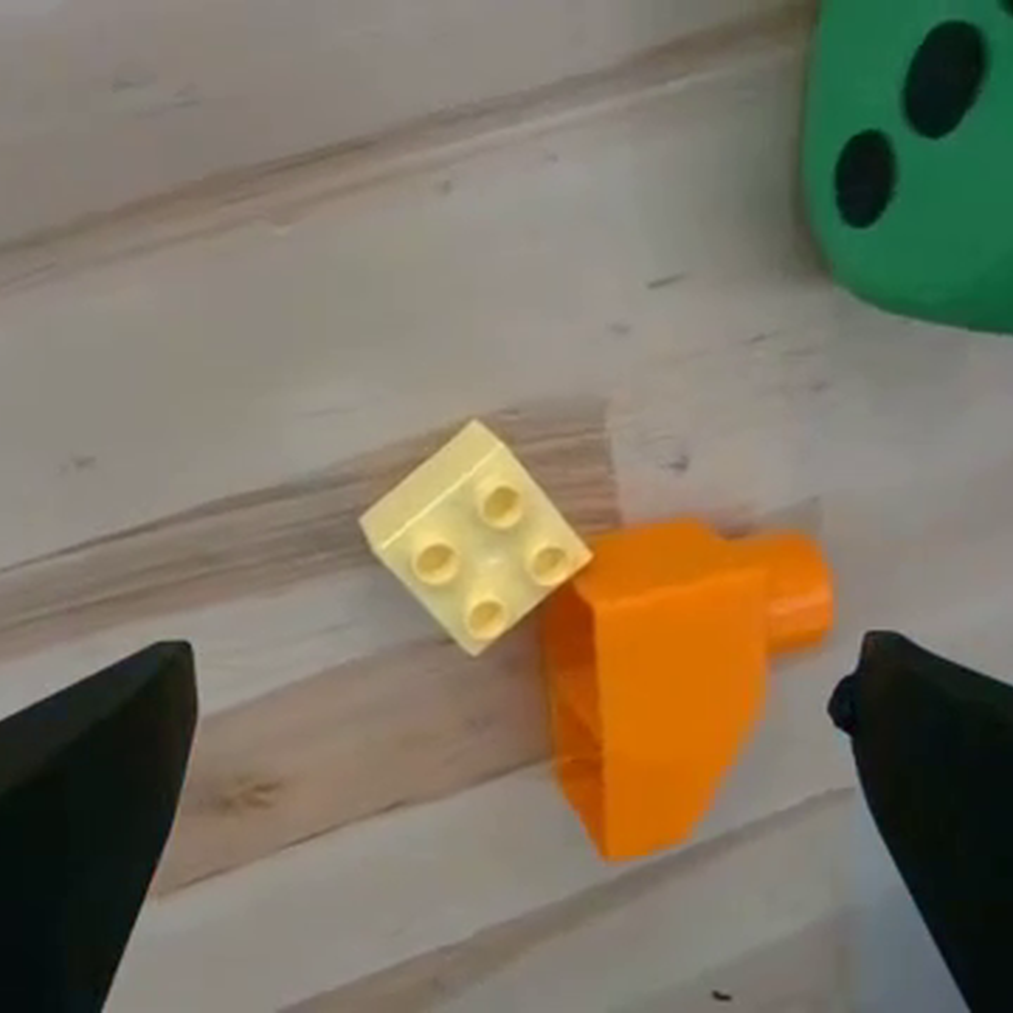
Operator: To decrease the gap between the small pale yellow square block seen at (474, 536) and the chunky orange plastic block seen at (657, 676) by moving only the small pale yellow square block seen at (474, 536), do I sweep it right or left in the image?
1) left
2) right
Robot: 2)
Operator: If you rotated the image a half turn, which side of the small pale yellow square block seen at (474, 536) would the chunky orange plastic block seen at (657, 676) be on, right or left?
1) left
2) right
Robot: 1)
